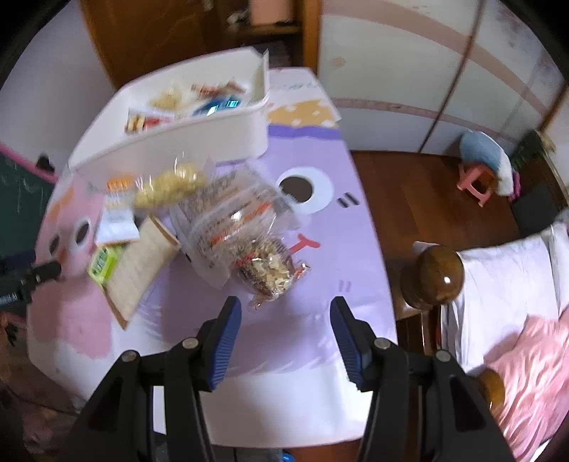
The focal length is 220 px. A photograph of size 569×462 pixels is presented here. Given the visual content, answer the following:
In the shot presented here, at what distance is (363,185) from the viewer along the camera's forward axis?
105.5cm

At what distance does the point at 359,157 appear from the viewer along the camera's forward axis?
1.129 meters

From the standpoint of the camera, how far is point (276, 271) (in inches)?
7.08

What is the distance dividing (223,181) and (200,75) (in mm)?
309

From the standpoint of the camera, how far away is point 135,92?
29.1 centimetres

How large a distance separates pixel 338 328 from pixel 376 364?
32mm

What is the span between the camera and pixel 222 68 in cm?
30.2

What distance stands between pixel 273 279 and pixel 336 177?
149 mm

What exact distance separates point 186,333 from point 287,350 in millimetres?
100

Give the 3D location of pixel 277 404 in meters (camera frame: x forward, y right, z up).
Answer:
(0.161, -0.007, -0.148)

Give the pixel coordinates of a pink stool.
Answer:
(477, 181)

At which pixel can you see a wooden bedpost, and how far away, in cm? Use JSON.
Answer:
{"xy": [432, 277], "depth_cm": 30.4}

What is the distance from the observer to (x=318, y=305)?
0.640ft

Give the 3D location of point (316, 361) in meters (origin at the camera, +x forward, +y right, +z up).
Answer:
(0.176, 0.029, -0.106)

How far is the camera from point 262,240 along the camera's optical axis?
0.592 ft

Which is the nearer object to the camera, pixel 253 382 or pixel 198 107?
pixel 253 382

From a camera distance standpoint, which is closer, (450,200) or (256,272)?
(256,272)

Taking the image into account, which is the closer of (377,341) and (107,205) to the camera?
(377,341)

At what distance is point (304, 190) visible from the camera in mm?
243
